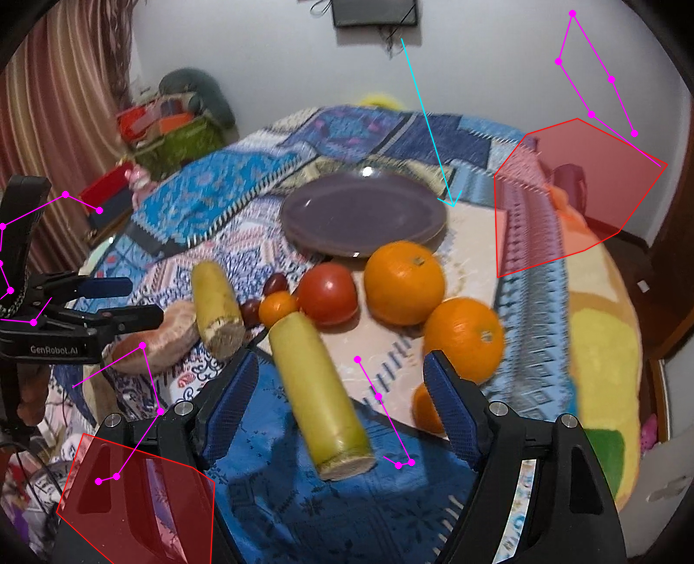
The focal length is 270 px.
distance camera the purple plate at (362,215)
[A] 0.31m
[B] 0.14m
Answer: A
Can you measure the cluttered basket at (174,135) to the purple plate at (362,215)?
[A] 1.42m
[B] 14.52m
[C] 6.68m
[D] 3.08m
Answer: A
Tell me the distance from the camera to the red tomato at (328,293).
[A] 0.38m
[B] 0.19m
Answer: B
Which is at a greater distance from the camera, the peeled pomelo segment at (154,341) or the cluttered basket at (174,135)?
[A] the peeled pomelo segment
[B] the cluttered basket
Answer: B
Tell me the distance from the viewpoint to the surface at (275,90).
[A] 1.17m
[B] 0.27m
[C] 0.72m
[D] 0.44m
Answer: A
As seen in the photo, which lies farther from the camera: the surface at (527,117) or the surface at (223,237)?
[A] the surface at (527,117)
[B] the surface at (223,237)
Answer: A
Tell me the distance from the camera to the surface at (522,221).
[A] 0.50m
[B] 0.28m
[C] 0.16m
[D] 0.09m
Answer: B
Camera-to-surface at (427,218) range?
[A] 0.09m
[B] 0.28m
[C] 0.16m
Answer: B
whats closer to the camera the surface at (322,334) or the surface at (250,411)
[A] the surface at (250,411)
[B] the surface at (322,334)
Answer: A
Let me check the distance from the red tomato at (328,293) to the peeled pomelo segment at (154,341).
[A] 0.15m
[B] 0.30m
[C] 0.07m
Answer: A
